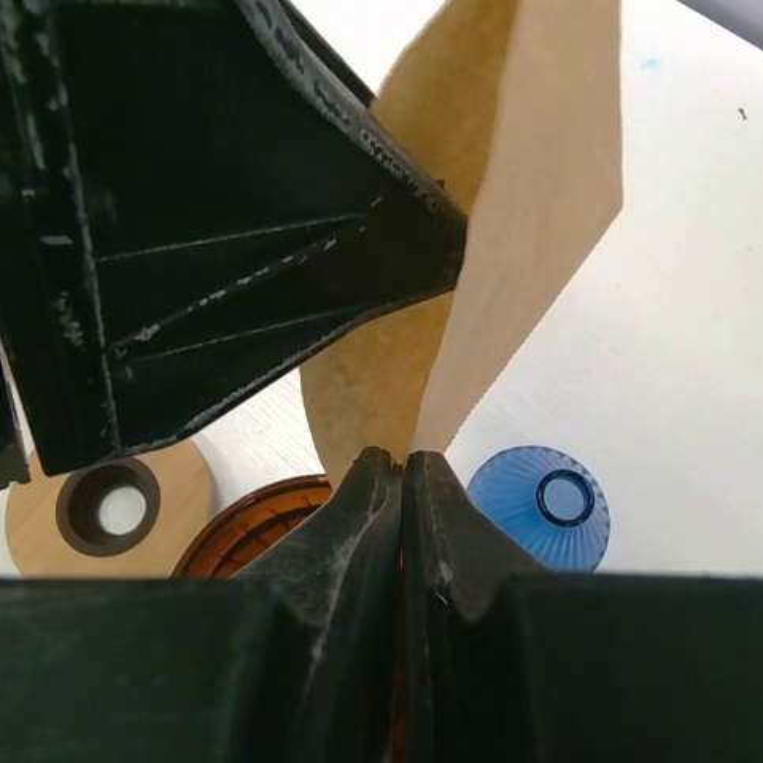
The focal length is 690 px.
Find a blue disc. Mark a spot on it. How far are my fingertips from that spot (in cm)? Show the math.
Where the fingertips would meet: at (401, 462), depth ≈ 14.9 cm
Blue disc: at (538, 493), depth ≈ 36.6 cm
Forward = object depth − fingertip depth = 36.6 − 14.9 = 21.7 cm
Right of the fingertips ≈ 6.9 cm
Down from the fingertips ≈ 4.3 cm
Total distance = √(forward² + right² + down²) = √(21.7² + 6.9² + 4.3²) = 23.2 cm
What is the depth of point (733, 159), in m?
0.537
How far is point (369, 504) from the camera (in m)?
0.109
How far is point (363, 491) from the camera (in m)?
0.114
